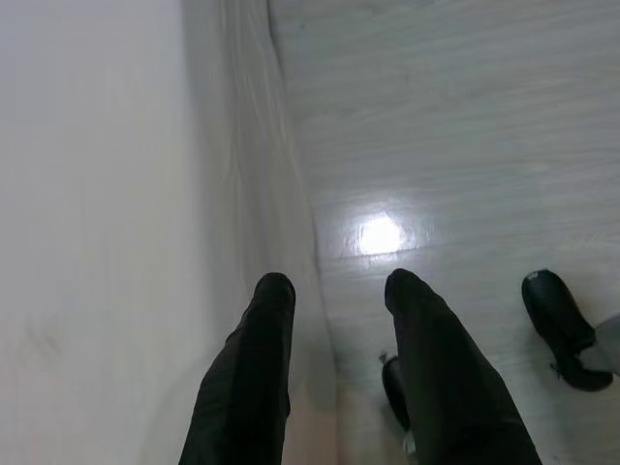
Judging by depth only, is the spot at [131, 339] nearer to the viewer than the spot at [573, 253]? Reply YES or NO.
YES

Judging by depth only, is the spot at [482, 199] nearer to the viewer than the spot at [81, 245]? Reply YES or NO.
NO

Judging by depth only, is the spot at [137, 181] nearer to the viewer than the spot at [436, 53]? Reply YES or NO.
YES

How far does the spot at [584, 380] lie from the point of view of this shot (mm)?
about 598mm

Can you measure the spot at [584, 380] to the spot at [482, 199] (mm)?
about 316mm

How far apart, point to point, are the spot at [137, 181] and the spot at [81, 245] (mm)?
about 63mm

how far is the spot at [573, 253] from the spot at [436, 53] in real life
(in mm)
about 445mm

